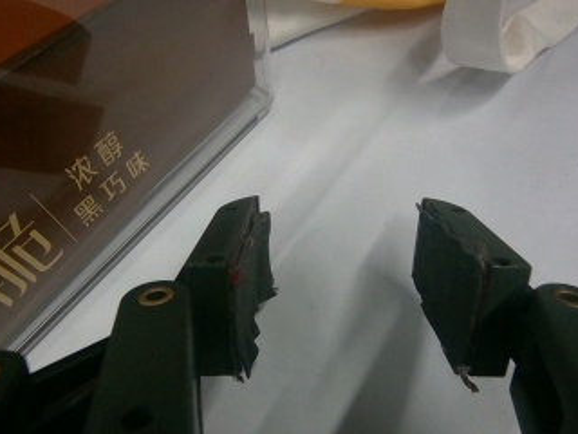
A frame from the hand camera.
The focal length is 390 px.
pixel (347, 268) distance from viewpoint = 114mm
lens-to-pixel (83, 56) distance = 83mm
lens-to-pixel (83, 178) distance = 95mm
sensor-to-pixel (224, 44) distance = 118mm
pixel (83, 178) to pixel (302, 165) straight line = 68mm
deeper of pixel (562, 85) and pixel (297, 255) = Pixel (562, 85)
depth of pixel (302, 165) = 135mm
